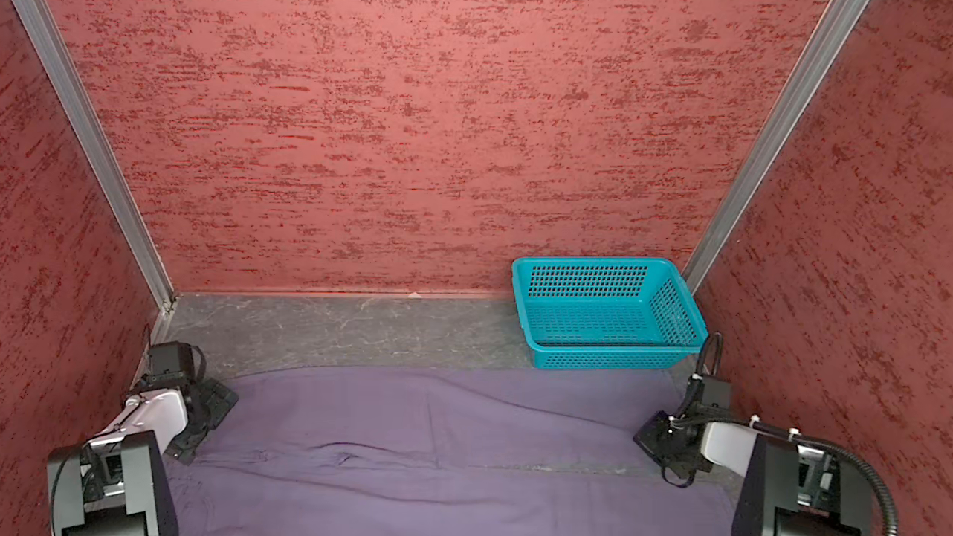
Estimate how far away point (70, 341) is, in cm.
92.0
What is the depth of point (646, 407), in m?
1.06
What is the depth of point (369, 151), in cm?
98.3
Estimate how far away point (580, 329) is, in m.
1.18
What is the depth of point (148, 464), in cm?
50.0
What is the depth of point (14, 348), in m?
0.79
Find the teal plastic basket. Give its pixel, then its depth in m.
(590, 313), 1.208 m
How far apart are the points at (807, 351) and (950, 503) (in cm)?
29.4
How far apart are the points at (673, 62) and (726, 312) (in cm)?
51.4
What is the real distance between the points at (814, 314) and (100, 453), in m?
1.04
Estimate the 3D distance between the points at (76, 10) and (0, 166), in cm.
27.3
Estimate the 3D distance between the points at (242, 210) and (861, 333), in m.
1.07
